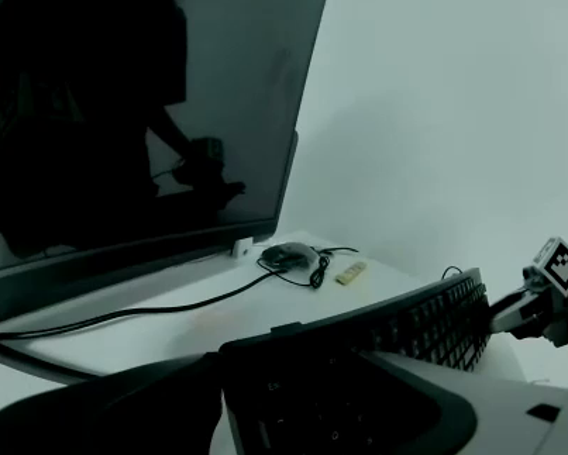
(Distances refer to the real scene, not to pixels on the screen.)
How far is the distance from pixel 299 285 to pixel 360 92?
57.7cm

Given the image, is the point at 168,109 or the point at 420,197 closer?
the point at 168,109

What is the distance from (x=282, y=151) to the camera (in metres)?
0.228

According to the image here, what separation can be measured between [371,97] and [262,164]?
53.4 centimetres

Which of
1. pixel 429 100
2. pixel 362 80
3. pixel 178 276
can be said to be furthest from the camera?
pixel 362 80

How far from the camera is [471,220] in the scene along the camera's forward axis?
45.2 cm

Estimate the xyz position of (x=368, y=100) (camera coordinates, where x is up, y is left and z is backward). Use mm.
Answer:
(372, -242, -552)

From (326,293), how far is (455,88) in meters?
0.632

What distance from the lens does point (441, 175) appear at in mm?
483

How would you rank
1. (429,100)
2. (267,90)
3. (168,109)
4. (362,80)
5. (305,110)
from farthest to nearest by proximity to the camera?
(305,110) > (362,80) > (429,100) > (267,90) > (168,109)

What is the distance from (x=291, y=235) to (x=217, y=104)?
18.12 inches

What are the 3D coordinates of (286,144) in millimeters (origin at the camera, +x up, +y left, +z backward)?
(92, -3, -229)

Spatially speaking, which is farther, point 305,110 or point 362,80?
point 305,110

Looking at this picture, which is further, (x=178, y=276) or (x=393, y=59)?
(x=393, y=59)

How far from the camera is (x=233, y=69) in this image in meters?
0.144

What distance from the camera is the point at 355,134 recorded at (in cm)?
58.3

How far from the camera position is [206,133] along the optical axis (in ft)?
0.488

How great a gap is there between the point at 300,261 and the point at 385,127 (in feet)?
1.487

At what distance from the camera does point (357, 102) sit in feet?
1.862

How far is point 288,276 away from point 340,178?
38.4 cm

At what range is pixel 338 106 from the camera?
0.594 meters

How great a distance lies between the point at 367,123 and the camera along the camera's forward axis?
564 millimetres

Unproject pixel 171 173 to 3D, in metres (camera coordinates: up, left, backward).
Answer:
(0.038, 0.078, -0.137)
